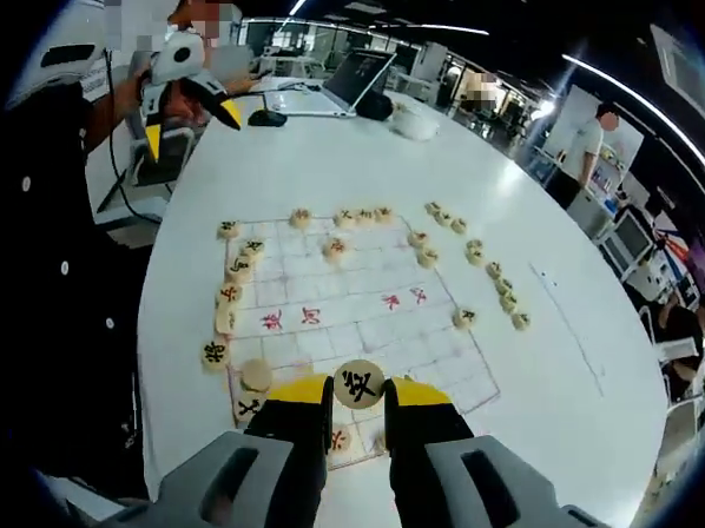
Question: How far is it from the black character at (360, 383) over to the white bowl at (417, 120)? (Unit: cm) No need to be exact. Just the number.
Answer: 72

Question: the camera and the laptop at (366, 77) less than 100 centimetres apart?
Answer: yes

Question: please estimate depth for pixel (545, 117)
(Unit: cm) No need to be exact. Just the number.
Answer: 328

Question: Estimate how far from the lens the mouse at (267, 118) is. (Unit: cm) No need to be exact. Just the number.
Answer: 51

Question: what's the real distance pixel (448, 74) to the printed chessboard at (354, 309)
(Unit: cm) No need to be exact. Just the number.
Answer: 648

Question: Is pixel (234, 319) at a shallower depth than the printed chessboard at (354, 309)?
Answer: yes

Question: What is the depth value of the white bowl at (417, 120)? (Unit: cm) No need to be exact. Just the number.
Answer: 62

